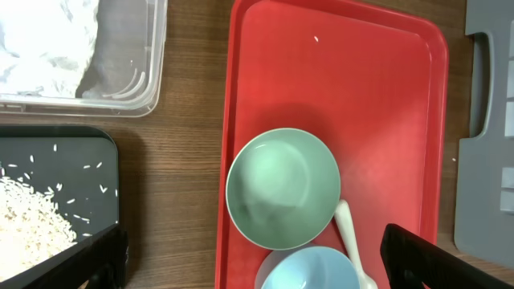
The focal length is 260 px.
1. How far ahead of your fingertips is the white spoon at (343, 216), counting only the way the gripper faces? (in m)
0.173 m.
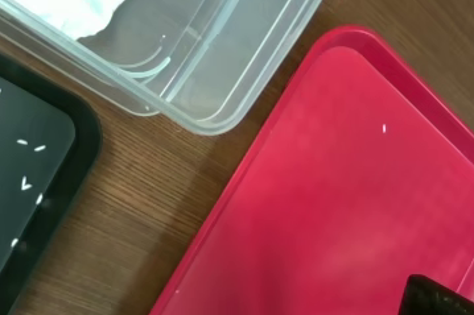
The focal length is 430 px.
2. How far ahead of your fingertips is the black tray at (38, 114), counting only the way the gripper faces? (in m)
0.170 m.
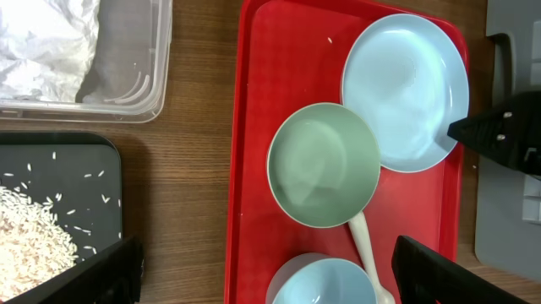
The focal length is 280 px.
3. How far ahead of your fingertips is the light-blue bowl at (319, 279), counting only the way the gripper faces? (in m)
0.135 m.
